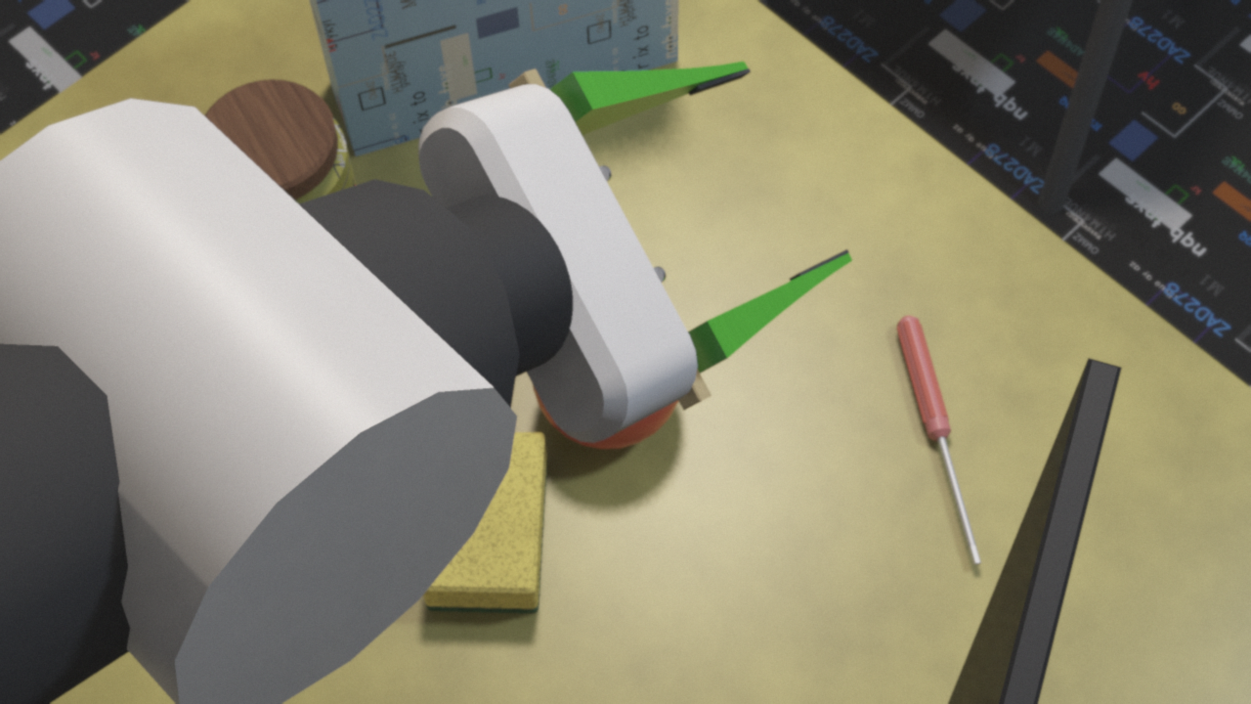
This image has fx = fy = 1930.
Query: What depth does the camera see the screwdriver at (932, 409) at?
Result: 1.00 meters.
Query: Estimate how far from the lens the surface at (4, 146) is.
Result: 1.11 meters.
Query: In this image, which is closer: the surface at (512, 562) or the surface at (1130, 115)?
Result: The surface at (512, 562).
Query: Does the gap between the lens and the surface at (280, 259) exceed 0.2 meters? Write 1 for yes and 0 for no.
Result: 1
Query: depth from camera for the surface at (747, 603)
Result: 0.97 meters.
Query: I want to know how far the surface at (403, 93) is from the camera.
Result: 1.06 meters.
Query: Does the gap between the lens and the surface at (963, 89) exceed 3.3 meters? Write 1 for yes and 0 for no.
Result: 0
